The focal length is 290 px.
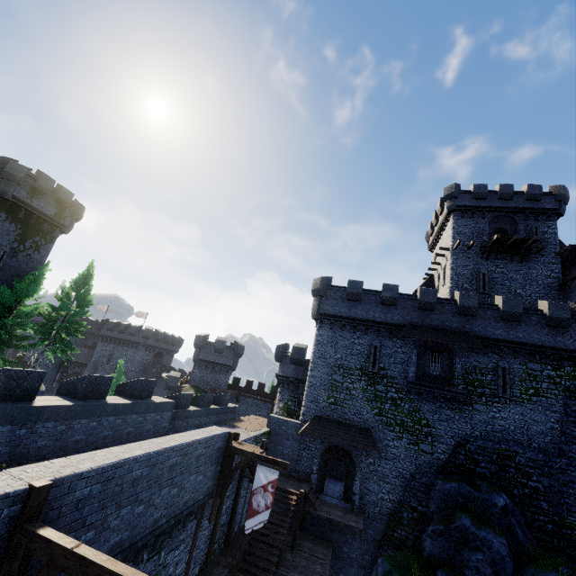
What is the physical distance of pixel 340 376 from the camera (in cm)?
2427

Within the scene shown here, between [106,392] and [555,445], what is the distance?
27784 millimetres

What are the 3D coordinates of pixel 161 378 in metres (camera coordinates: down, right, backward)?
(12.24, -17.11, -38.97)

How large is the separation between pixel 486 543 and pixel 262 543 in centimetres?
1252

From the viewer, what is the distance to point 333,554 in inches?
797

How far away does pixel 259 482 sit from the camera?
13.6 metres

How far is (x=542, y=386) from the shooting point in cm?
2092

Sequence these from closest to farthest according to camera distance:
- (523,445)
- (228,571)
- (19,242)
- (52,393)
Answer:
(228,571) → (523,445) → (19,242) → (52,393)

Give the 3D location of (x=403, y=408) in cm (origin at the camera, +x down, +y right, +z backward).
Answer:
(936, 901, -2244)

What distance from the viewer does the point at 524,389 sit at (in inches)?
831

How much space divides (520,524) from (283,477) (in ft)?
49.4

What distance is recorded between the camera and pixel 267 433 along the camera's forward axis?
23094 millimetres

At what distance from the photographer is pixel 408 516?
64.6ft

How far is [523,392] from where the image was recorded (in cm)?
2105

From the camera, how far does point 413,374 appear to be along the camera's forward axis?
22891 millimetres

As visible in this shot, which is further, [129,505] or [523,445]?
[523,445]

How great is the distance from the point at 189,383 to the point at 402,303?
98.0ft

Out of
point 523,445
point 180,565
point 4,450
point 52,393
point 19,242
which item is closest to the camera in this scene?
point 4,450

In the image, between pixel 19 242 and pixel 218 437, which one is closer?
pixel 218 437

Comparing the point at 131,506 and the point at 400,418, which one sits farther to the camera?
the point at 400,418

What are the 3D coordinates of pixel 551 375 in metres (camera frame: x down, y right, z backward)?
(6.40, 19.21, -21.02)

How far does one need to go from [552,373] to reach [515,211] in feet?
59.8

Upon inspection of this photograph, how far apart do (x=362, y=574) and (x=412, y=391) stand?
1269 cm
